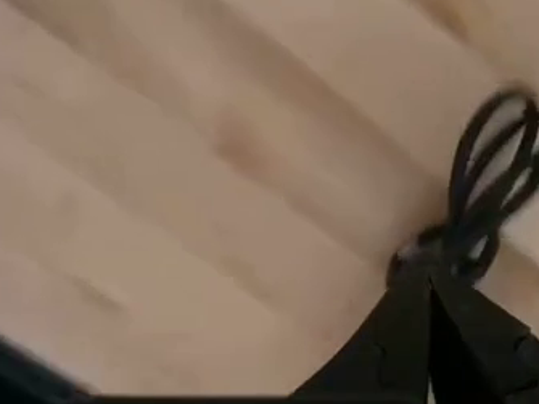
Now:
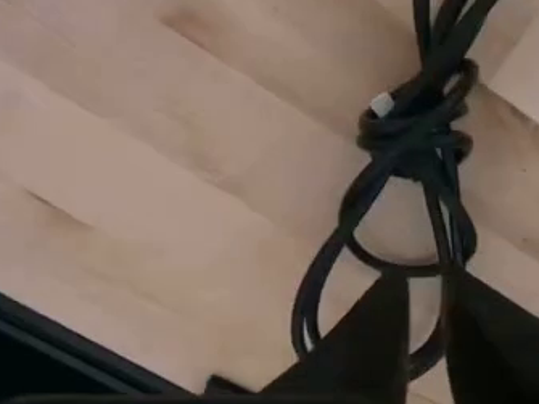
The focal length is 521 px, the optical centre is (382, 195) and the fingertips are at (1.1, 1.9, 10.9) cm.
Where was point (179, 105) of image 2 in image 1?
[222, 222]
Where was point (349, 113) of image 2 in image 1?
[377, 245]
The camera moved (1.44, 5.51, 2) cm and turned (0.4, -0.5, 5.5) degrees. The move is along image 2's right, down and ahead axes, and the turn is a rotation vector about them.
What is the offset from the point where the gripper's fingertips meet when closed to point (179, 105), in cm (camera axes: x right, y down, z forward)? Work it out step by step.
In image 1: (222, 222)
Lens distortion: small
With the camera's turn undone = (222, 222) rotated by (-0.4, 0.5, -5.5) degrees = (230, 241)
Parallax in y = 241 − 105 = 136 px
Pixels from centre = 241 − 195 = 46 px
Depth = (focal length × move down − pixels from centre × move ahead) ÷ parallax = (521 × 5.51 − 46 × 2) ÷ 136 = (2870.71 − 92) ÷ 136 = 2778.71 ÷ 136 = 20.4 cm
Right of the camera = (x − centre x) × depth ÷ focal length = (179 − 382) × 20.4 ÷ 521 = -7.9 cm
Down from the camera = (y − centre y) × depth ÷ focal length = (105 − 195) × 20.4 ÷ 521 = -3.5 cm
Offset = (right, down, depth) − fingertips = (-7.9, -3.5, 20.4) − (1.1, 1.9, 10.9) = (-9.0, -5.4, 9.5) cm
Is that point where the fingertips would close? no
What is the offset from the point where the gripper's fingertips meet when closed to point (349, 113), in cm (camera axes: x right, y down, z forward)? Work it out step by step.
In image 1: (377, 245)
Lens distortion: small
With the camera's turn undone = (377, 245) rotated by (-0.4, 0.5, -5.5) degrees = (387, 249)
Parallax in y = 249 − 113 = 136 px
Pixels from centre = 249 − 195 = 54 px
Depth = (focal length × move down − pixels from centre × move ahead) ÷ parallax = (521 × 5.51 − 54 × 2) ÷ 136 = (2870.71 − 108) ÷ 136 = 2762.71 ÷ 136 = 20.3 cm
Right of the camera = (x − centre x) × depth ÷ focal length = (349 − 382) × 20.3 ÷ 521 = -1.3 cm
Down from the camera = (y − centre y) × depth ÷ focal length = (113 − 195) × 20.3 ÷ 521 = -3.2 cm
Offset = (right, down, depth) − fingertips = (-1.3, -3.2, 20.3) − (1.1, 1.9, 10.9) = (-2.4, -5.1, 9.4) cm
Is that point where the fingertips would close? no
